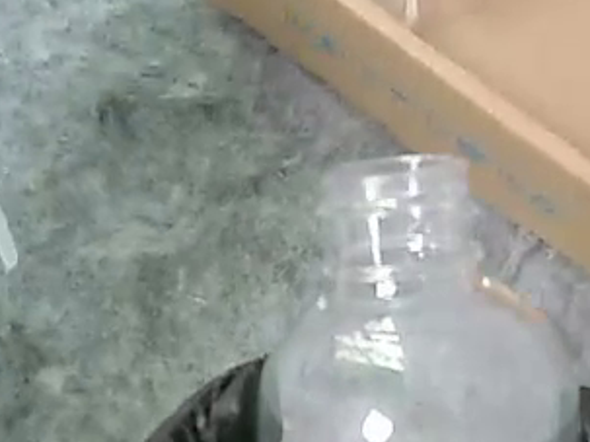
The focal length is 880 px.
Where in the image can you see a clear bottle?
(407, 378)

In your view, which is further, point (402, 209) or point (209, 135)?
point (209, 135)

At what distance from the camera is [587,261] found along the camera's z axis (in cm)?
22.7

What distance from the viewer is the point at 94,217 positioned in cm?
25.2

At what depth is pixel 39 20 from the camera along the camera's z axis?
0.272 meters

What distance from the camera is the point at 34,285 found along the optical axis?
0.811ft

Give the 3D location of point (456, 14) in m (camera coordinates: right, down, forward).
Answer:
(0.049, -0.063, 0.268)

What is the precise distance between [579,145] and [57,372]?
0.518 ft

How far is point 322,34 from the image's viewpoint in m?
0.227

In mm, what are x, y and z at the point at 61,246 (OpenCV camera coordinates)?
(-62, 7, 250)

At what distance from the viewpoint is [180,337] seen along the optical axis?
0.788 ft

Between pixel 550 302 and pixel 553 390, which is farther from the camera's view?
pixel 550 302

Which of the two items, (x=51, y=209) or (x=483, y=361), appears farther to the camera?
(x=51, y=209)

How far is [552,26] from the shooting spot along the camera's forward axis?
268 millimetres

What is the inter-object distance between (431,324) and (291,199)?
13.9cm

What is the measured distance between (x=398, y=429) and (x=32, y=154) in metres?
0.175

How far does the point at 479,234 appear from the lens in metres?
0.245
